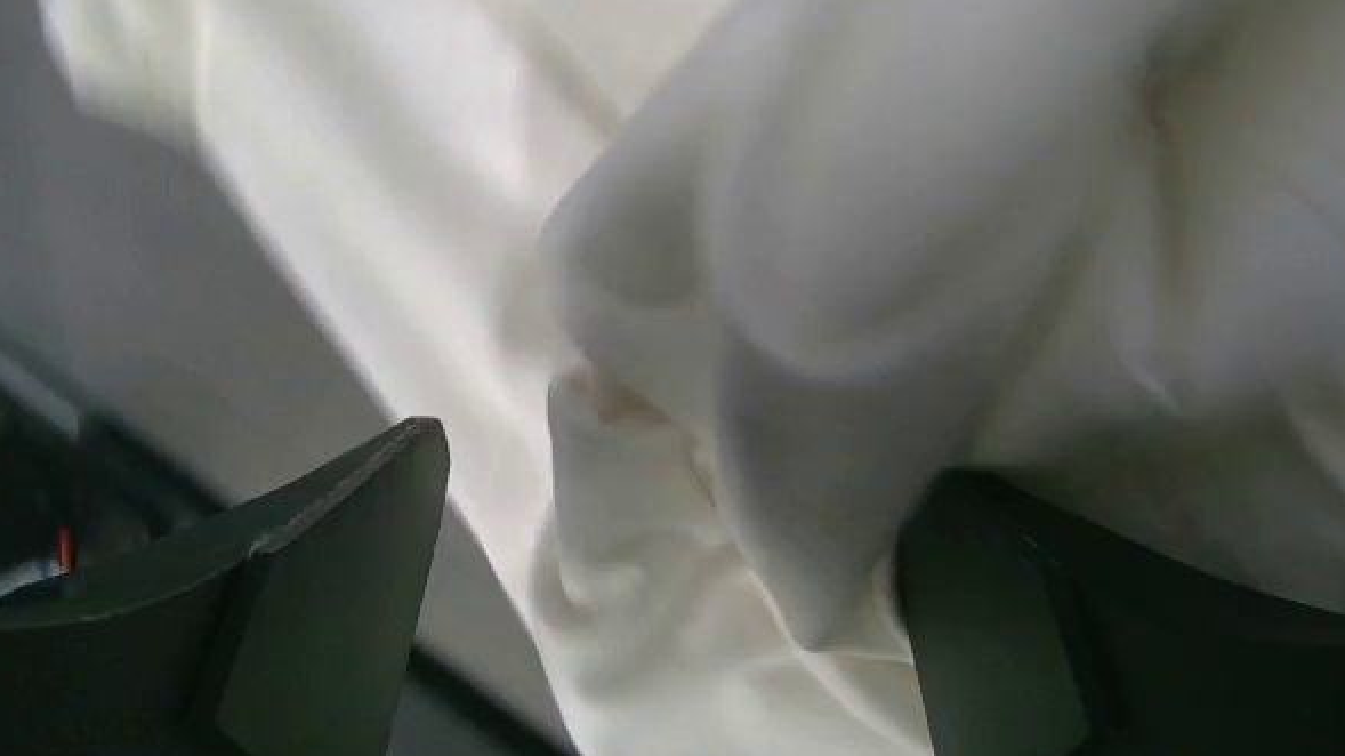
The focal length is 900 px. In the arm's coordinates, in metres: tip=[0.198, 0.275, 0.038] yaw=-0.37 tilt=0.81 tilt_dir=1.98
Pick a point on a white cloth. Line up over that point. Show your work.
White cloth: pixel (405, 5)
Where the gripper would land: (669, 442)
Gap right in the image: about -0.079 m
Gap up in the image: about 0.070 m
Image right, in the arm's axes = (cos(yaw), sin(yaw)) = (cos(-0.37), sin(-0.37)) = (0.932, -0.362)
Image up, in the arm's axes = (-sin(yaw), cos(yaw)) = (0.362, 0.932)
Move = gap right * image right + gap up * image up = -0.079 * (0.932, -0.362) + 0.070 * (0.362, 0.932) = (-0.048, 0.094) m
Goal = tip + move = (0.198, 0.275) + (-0.048, 0.094) = (0.150, 0.369) m
Length of the move = sqrt((-0.048)^2 + 0.094^2) = 0.106 m
Lined up to begin with (within 0.02 m)? 0.106 >= 0.02, so no
